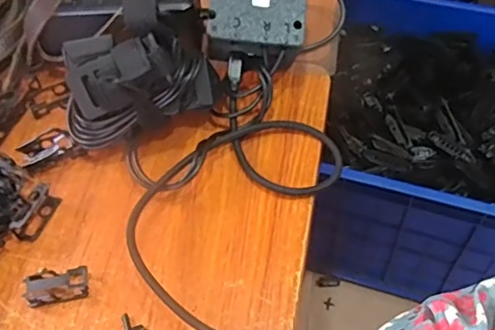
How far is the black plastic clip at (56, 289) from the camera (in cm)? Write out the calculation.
Edge pixels: (24, 292), (88, 279)
Physical size ≈ 4.3 cm
Size in pixels = √((88 − 24)² + (292 − 279)²) = 65 px
Focal length ≈ 550 px
Depth = focal length × physical size / size in pixels = 550 × 4.3 / 65 = 36.4 cm
